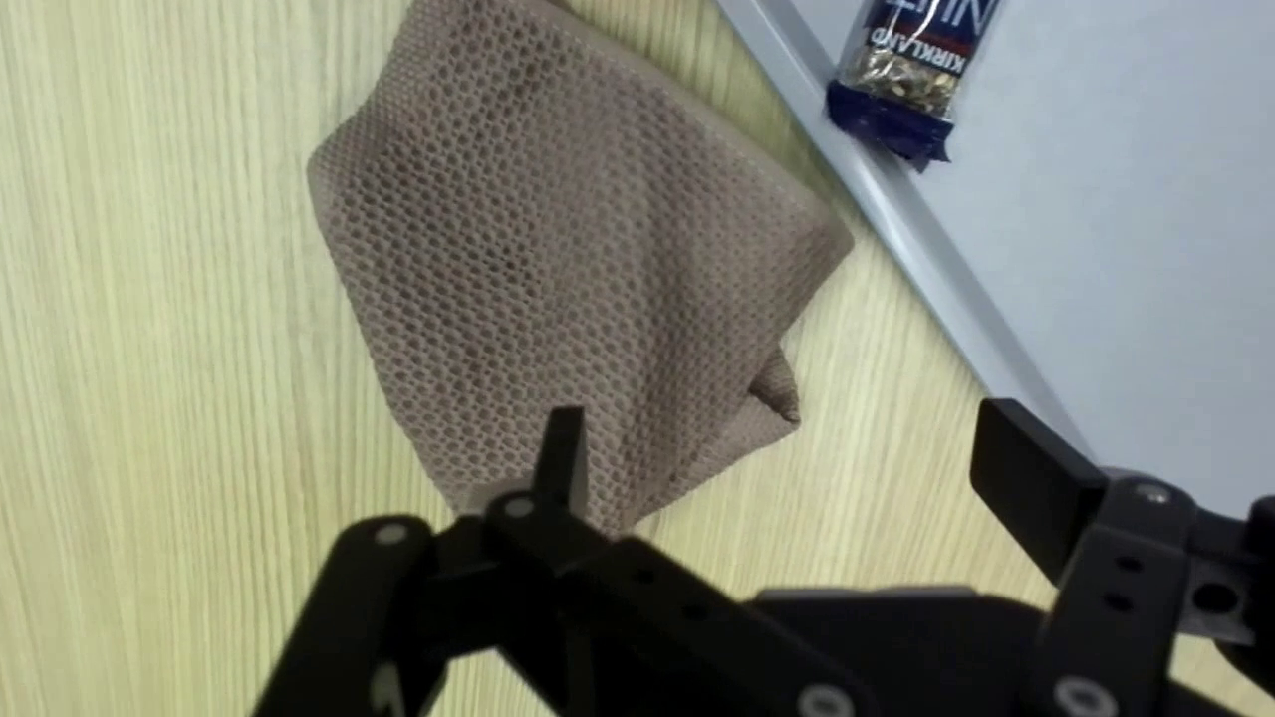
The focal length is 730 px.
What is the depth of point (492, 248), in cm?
24.8
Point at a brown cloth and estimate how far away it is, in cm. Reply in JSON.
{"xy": [586, 255], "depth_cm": 23.1}
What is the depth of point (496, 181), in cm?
24.9
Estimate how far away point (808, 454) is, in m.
0.294
